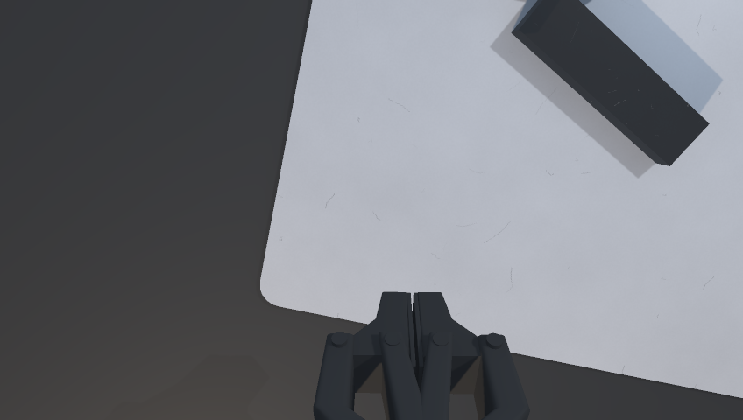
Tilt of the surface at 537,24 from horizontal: 0°
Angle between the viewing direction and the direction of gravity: 13°
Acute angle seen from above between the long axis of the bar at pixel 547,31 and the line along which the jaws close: 39°
